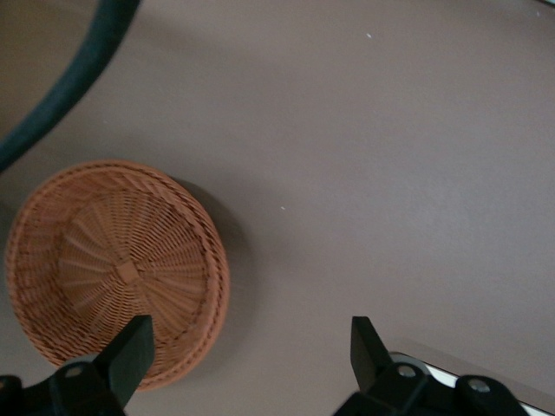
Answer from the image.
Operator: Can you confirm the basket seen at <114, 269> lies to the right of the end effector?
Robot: no
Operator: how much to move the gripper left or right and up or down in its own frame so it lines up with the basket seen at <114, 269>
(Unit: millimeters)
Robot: left: 210 millimeters and down: 73 millimeters
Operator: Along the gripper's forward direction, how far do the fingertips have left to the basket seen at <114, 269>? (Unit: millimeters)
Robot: 281 millimeters
